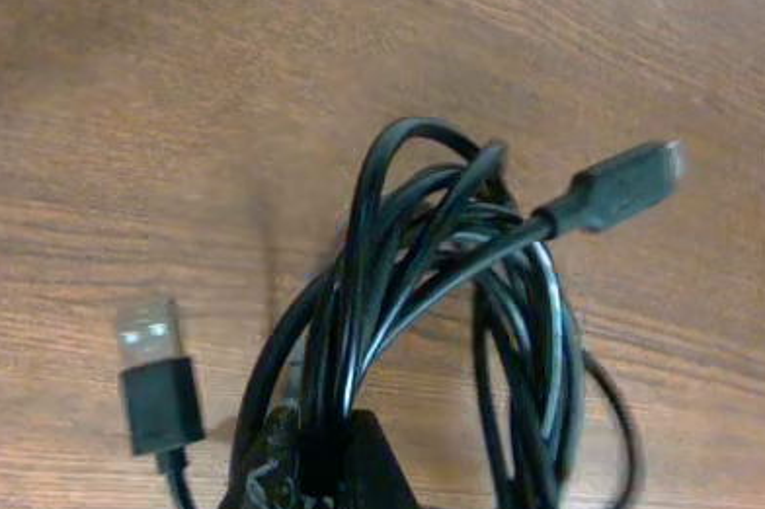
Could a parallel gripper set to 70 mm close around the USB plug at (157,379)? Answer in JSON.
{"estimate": true}
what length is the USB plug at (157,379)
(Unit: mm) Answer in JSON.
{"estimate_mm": 58}
